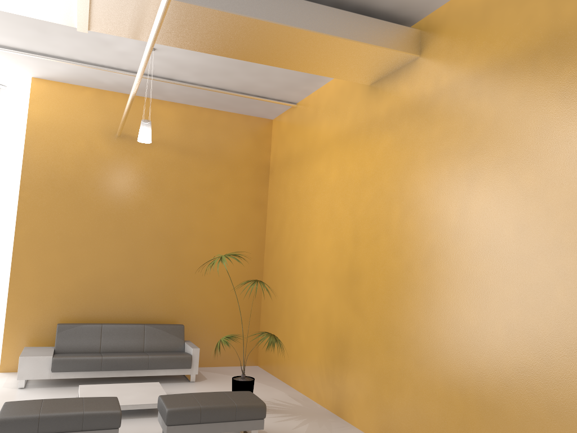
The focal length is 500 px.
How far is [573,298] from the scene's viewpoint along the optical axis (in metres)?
3.42

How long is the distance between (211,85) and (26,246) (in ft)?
12.3

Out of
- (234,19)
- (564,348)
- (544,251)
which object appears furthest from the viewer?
(234,19)

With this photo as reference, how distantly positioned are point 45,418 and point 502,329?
3.91 meters

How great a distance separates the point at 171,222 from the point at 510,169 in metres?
5.86

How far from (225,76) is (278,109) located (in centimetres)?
161

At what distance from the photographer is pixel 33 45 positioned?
659 cm

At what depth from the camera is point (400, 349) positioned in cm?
515

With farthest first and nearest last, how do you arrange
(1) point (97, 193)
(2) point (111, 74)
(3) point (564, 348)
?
(1) point (97, 193), (2) point (111, 74), (3) point (564, 348)

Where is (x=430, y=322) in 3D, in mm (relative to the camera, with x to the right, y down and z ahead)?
(1349, 1011, 4757)

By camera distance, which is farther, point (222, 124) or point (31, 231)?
point (222, 124)

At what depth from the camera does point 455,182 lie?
4610 millimetres

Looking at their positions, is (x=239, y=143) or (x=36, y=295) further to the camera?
(x=239, y=143)

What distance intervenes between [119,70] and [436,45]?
452 centimetres

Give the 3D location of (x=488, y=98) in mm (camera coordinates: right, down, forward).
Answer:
(1732, -1021, 4321)

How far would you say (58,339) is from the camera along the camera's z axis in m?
7.30

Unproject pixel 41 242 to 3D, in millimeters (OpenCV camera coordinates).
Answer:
(-3801, 403, 7688)

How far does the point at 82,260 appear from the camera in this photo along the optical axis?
791cm

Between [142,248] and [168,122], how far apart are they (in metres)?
2.20

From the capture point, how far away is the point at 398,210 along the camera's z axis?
5393 mm

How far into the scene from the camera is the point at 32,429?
4270 mm

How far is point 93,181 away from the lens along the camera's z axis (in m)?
8.04
